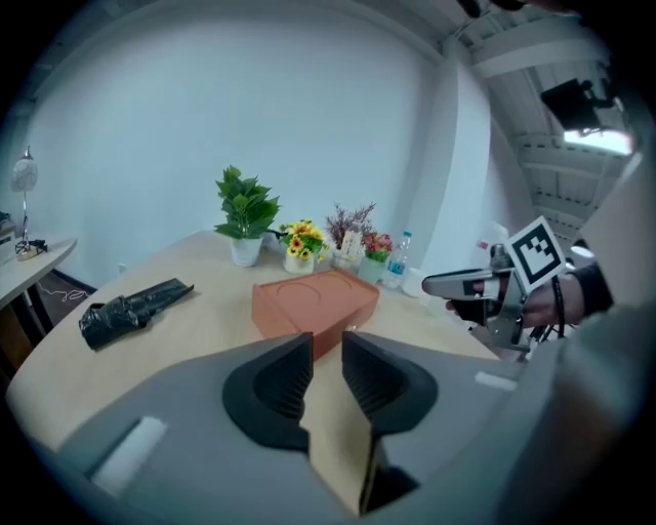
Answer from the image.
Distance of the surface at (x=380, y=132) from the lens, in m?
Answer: About 0.809 m
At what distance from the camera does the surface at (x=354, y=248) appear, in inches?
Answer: About 20.7 in
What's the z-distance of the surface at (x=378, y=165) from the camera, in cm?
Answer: About 88.7 cm
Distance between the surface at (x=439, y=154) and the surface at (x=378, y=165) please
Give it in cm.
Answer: About 47.3 cm
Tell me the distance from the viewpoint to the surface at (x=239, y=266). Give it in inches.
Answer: About 18.3 in
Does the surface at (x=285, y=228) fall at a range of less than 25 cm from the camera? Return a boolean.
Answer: False
